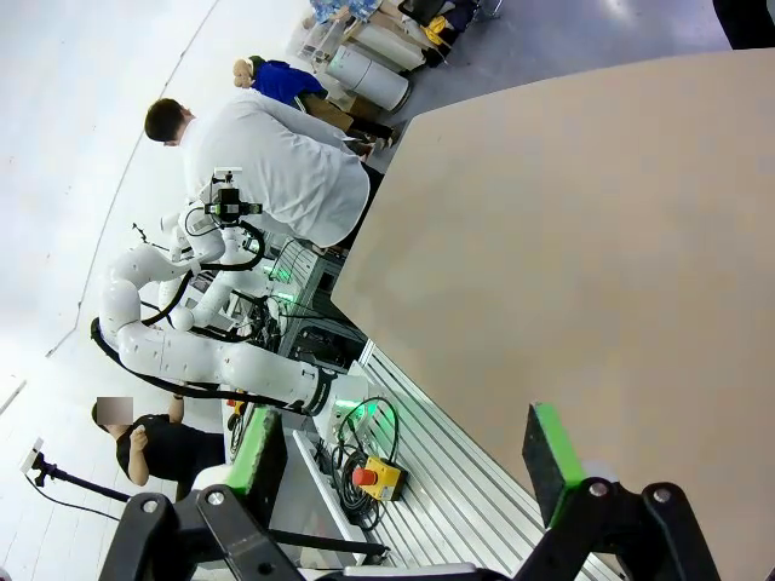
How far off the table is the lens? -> About 40.7 cm
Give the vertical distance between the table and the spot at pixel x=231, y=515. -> About 38.3 cm
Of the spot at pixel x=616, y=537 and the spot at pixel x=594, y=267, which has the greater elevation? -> The spot at pixel x=616, y=537
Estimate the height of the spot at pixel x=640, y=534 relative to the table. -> About 30.2 cm
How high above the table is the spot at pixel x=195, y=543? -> About 38.8 cm
